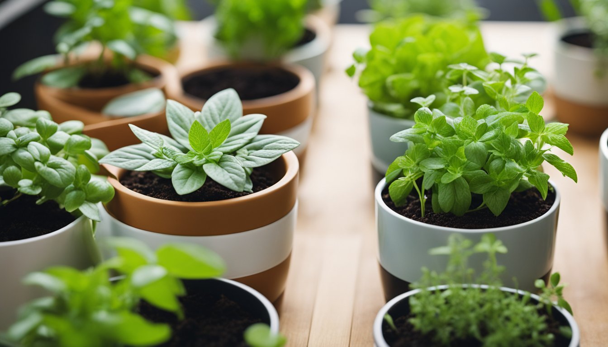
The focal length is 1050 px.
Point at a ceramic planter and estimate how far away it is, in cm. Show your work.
Pixel: (220, 225)
Edge pixels: (107, 211), (291, 234)
Span in pixels = √((291 - 107)² + (234 - 211)²) = 185 px
True span ≈ 13.0 cm
Depth = focal length · true span / span in pixels = 1050 · 13.0 / 185 = 73.8 cm
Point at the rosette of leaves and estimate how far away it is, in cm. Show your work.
Pixel: (203, 145)
Edge pixels: (100, 161), (296, 142)
Span in pixels = √((296 - 100)² + (161 - 142)²) = 197 px
True span ≈ 14.0 cm
Depth = focal length · true span / span in pixels = 1050 · 14.0 / 197 = 74.6 cm
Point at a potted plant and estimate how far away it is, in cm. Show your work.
Pixel: (473, 190)
Edge pixels: (380, 239), (567, 141)
Span in pixels = √((567 - 380)² + (239 - 141)²) = 211 px
True span ≈ 14.5 cm
Depth = focal length · true span / span in pixels = 1050 · 14.5 / 211 = 72.2 cm
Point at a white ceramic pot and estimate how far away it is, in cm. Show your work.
Pixel: (427, 237)
Edge pixels: (380, 246), (553, 248)
Span in pixels = √((553 - 380)² + (248 - 246)²) = 173 px
True span ≈ 11.9 cm
Depth = focal length · true span / span in pixels = 1050 · 11.9 / 173 = 72.2 cm
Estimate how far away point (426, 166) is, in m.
0.71
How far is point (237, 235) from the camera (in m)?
0.73
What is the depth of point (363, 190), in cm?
97.9
